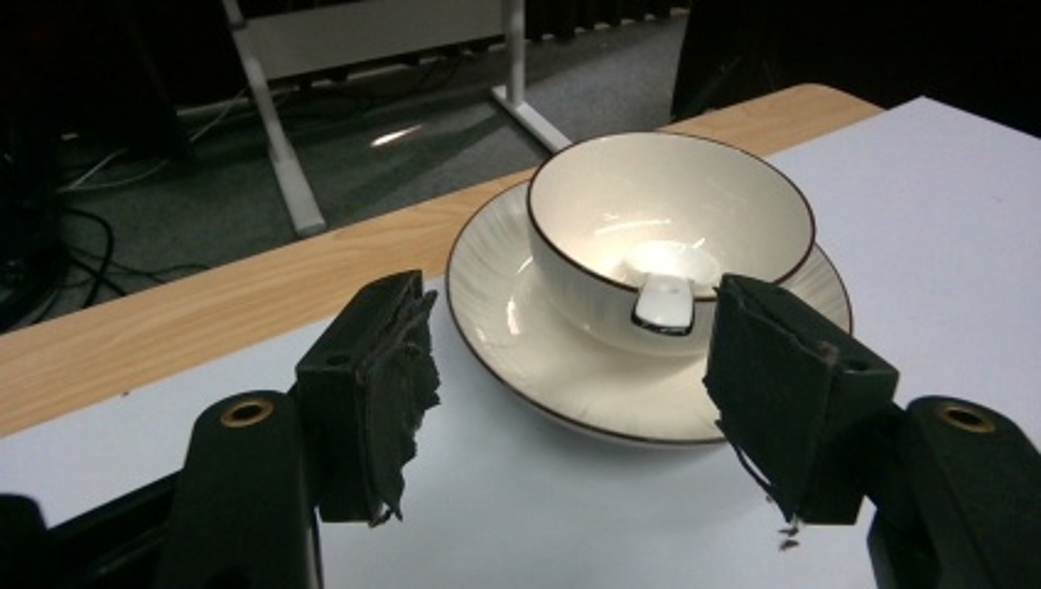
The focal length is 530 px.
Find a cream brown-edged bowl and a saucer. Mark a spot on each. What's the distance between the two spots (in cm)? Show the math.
Cream brown-edged bowl: at (664, 212), depth ≈ 26.3 cm
Saucer: at (627, 396), depth ≈ 22.3 cm
Gap across the image ≈ 8.7 cm
Depth gap = 26.3 - 22.3 = 4.0 cm
Straight-line distance = √(gap across the image² + depth gap²) = √(8.7² + 4.0²) = 9.6 cm
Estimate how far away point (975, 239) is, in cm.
31.5
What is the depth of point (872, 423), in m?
0.072
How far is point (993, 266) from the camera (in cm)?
29.7
